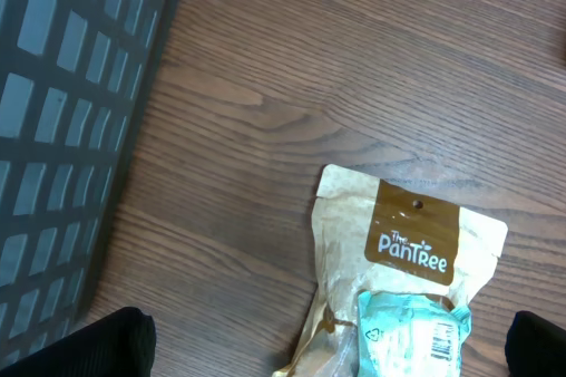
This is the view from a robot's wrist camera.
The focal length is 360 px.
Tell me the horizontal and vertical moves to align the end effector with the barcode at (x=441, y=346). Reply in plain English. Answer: To face the barcode at (x=441, y=346) head-on, the hand should translate 78 mm to the right and 117 mm down.
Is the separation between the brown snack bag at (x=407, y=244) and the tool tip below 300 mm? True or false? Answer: true
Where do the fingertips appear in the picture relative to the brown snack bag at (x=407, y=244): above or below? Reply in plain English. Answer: The fingertips appear below the brown snack bag at (x=407, y=244) in the picture.
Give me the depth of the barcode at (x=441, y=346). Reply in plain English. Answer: In camera coordinates, the barcode at (x=441, y=346) has a depth of 236 mm.
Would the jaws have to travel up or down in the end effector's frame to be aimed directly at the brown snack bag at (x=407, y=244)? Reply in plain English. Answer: In the tool frame, the vertical direction toward the brown snack bag at (x=407, y=244) is down.
